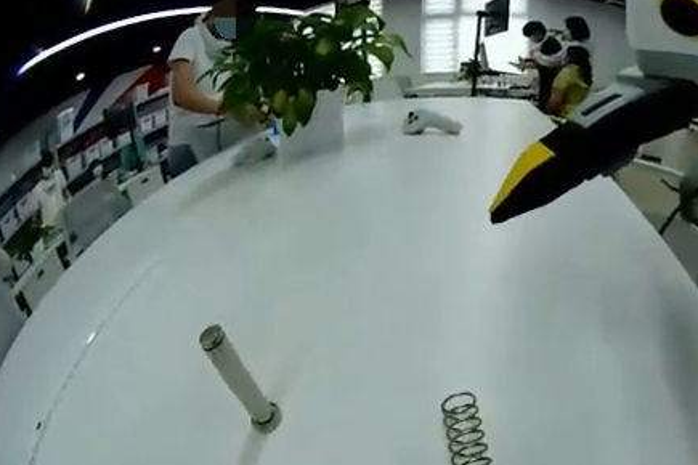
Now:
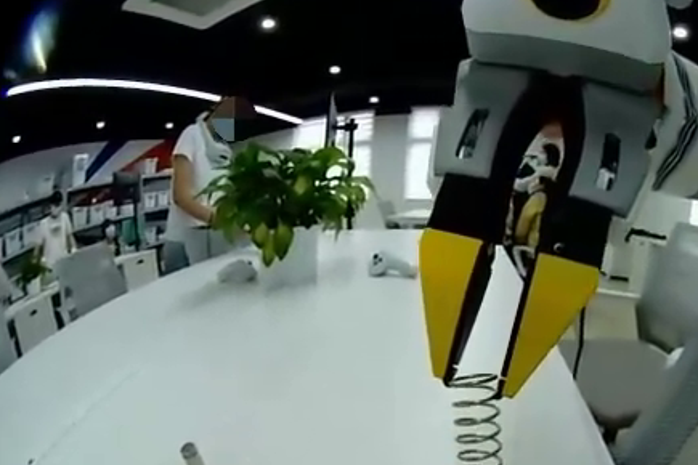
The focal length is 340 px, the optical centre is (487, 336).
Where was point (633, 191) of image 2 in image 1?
moved
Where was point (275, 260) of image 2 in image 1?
[297, 127]
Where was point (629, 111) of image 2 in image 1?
moved
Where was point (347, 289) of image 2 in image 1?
[380, 151]
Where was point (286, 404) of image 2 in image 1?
[334, 265]
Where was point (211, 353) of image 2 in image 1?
[232, 230]
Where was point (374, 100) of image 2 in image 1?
out of view
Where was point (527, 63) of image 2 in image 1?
moved
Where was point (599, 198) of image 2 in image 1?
moved
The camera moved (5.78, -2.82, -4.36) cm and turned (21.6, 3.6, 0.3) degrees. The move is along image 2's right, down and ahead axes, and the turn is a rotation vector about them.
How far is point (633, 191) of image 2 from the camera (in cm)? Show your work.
Same point in image 1: it moved, so can't triangulate
Estimated depth ≈ 10.1 cm
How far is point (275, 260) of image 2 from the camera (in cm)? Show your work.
Same point in image 1: (297, 127)
Lens distortion: too large to triangulate
Estimated depth ≈ 60.7 cm
